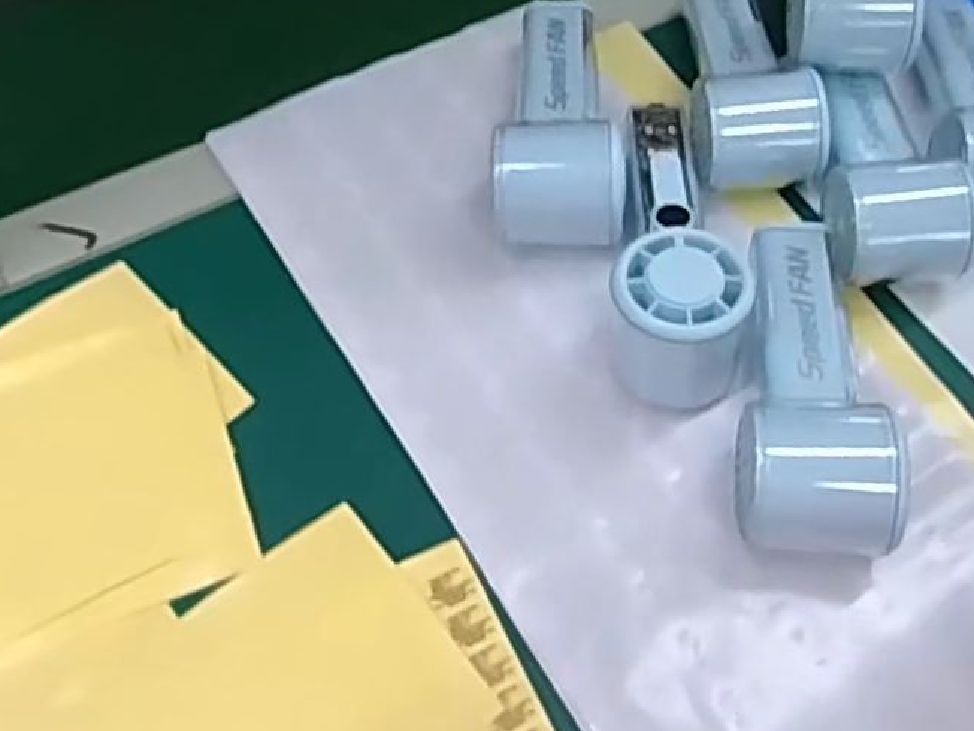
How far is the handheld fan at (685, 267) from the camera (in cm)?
44.6
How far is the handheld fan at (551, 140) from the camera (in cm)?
48.4
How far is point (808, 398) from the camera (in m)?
0.39
